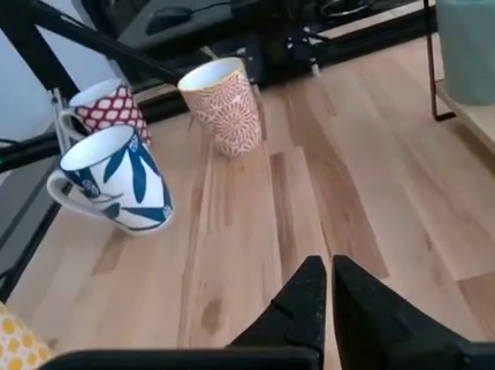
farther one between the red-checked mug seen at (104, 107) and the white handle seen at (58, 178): red-checked mug
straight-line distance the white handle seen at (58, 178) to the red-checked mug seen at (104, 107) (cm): 17.4
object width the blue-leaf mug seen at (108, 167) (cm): 10.6
